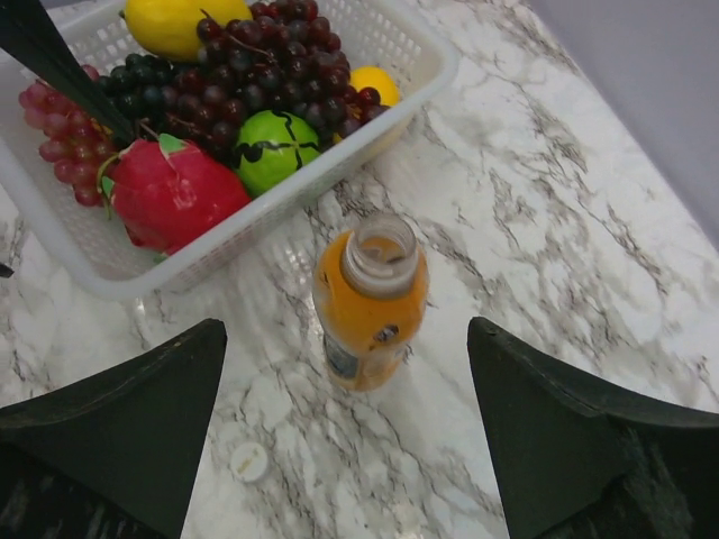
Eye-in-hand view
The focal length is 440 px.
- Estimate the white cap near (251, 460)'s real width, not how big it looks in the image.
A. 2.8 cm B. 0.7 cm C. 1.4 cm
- A. 2.8 cm
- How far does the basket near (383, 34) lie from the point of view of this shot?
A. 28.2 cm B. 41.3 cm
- B. 41.3 cm
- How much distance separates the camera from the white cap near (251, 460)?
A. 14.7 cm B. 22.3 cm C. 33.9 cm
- C. 33.9 cm
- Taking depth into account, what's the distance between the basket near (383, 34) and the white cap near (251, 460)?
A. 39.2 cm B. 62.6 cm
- A. 39.2 cm
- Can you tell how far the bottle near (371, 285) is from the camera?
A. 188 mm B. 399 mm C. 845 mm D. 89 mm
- A. 188 mm
